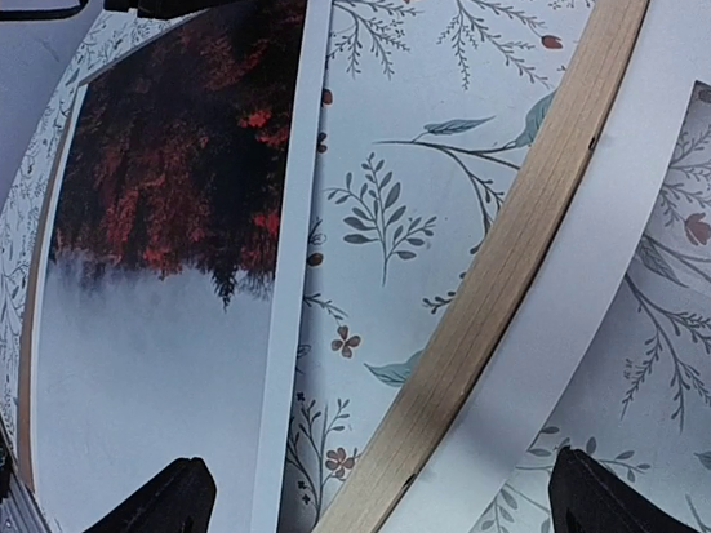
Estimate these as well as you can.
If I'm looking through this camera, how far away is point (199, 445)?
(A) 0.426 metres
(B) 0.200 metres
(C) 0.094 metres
(B) 0.200 metres
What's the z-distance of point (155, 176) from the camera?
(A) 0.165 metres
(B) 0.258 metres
(B) 0.258 metres
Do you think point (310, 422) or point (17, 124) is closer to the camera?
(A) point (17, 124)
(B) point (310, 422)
(B) point (310, 422)
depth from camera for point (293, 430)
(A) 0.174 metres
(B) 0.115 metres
(A) 0.174 metres
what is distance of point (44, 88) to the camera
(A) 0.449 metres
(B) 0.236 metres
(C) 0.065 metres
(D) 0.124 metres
(A) 0.449 metres
